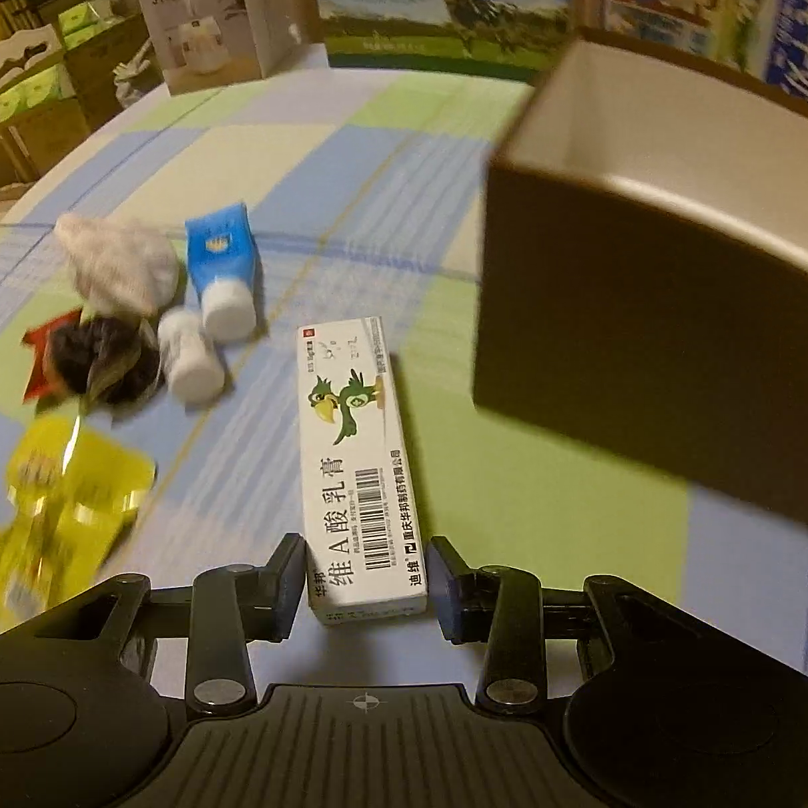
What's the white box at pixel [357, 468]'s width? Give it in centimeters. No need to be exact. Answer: ~3 cm
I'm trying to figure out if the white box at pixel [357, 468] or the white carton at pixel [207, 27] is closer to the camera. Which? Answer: The white box
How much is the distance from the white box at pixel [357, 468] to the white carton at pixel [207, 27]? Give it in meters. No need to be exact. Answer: ~0.58 m
